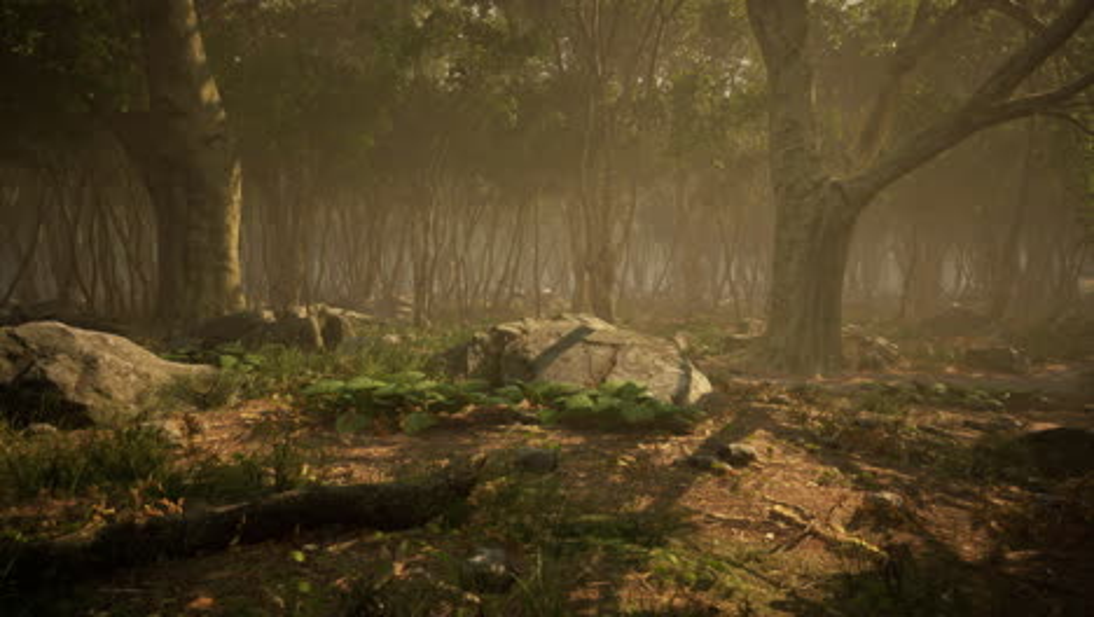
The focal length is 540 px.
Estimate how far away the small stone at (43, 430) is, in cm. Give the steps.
Edges: (24, 430), (58, 430)
True size: about 26.3 cm
Size in the image = 58 - 24 = 34 px
Depth = focal length * true size / size in the image = 540 * 26.3 / 34 = 417.7 cm
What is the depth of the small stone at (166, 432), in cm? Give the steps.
Edges: (142, 422), (186, 444)
True size: about 38.0 cm
Size in the image = sqrt((186 - 142)^2 + (444 - 422)^2) = 49 px
Depth = focal length * true size / size in the image = 540 * 38.0 / 49 = 418.8 cm
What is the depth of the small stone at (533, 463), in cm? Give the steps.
Edges: (512, 462), (559, 460)
True size: about 36.4 cm
Size in the image = sqrt((559 - 512)^2 + (462 - 460)^2) = 47 px
Depth = focal length * true size / size in the image = 540 * 36.4 / 47 = 418.2 cm
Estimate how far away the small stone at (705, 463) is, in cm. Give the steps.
Edges: (686, 458), (733, 468)
True size: about 41.1 cm
Size in the image = sqrt((733 - 686)^2 + (468 - 458)^2) = 48 px
Depth = focal length * true size / size in the image = 540 * 41.1 / 48 = 462.4 cm
